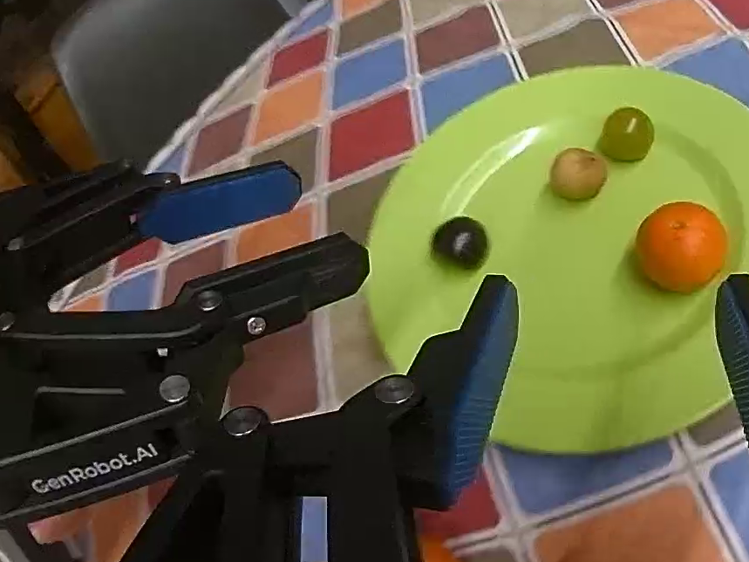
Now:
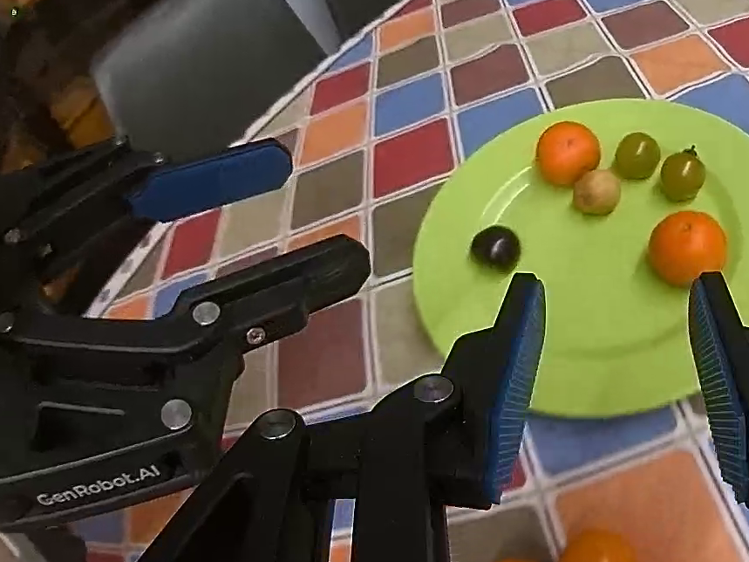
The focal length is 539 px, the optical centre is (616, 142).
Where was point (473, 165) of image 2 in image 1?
[436, 143]
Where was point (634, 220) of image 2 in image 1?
[620, 210]
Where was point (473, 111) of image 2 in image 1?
[438, 80]
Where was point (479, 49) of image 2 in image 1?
[447, 11]
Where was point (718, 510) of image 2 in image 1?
[722, 555]
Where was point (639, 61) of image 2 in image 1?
[624, 23]
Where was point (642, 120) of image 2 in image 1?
[630, 92]
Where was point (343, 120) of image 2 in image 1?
[299, 93]
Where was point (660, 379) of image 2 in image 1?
[652, 405]
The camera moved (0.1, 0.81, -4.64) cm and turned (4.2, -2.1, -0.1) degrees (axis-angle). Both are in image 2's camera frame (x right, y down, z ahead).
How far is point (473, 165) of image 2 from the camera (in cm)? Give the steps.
In image 1: (436, 143)
Lens distortion: too large to triangulate
Estimated depth ≈ 34.9 cm
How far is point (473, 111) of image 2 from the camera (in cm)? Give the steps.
In image 1: (438, 80)
Lens distortion: too large to triangulate
Estimated depth ≈ 43.0 cm
